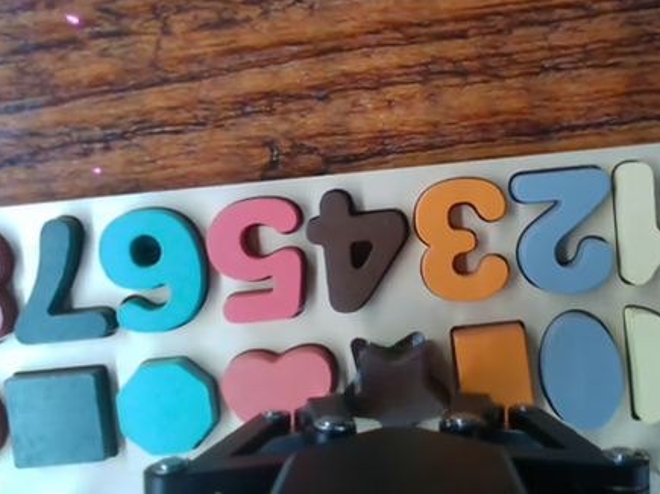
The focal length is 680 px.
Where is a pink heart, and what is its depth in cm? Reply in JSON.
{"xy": [270, 381], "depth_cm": 25.0}
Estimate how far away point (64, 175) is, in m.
0.264
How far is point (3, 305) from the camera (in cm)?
25.0
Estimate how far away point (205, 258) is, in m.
0.252
